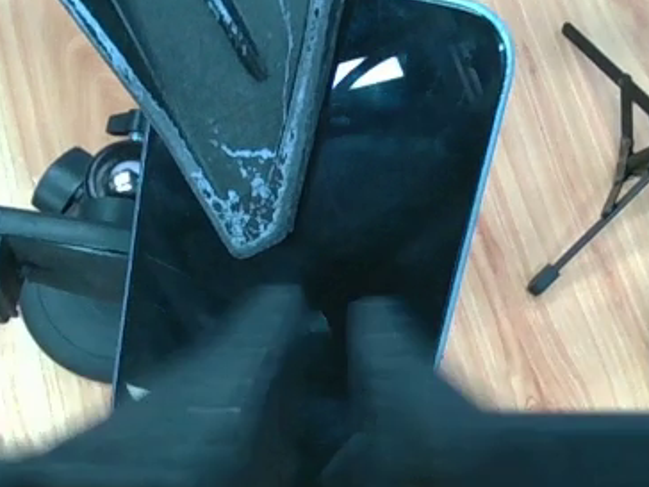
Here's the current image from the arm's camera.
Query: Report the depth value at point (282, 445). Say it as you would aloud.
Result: Twelve centimetres.
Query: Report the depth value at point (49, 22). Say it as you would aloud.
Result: Forty-four centimetres.
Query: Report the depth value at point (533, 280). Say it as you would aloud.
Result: Forty-seven centimetres.
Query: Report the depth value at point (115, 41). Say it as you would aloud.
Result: Fourteen centimetres.
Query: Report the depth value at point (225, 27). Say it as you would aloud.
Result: Fourteen centimetres.
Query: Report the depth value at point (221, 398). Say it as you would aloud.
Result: Nine centimetres.
